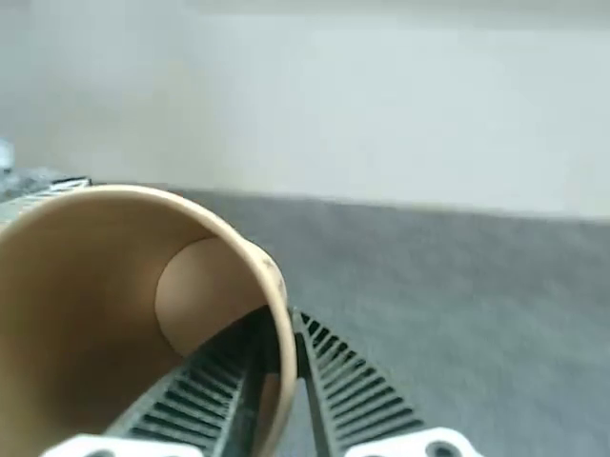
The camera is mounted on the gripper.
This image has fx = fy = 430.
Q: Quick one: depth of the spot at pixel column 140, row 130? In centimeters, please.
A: 42.2 centimeters
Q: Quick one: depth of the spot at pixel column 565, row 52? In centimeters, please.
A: 31.7 centimeters
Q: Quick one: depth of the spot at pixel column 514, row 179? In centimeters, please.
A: 41.4 centimeters
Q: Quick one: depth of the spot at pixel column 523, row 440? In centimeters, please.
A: 33.4 centimeters
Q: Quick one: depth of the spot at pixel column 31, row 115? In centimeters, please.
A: 42.6 centimeters
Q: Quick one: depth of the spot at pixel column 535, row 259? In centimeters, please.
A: 43.3 centimeters
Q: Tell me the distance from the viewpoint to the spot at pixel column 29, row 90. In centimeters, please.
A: 40.2 centimeters
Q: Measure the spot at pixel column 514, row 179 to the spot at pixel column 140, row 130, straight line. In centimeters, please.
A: 36.5 centimeters
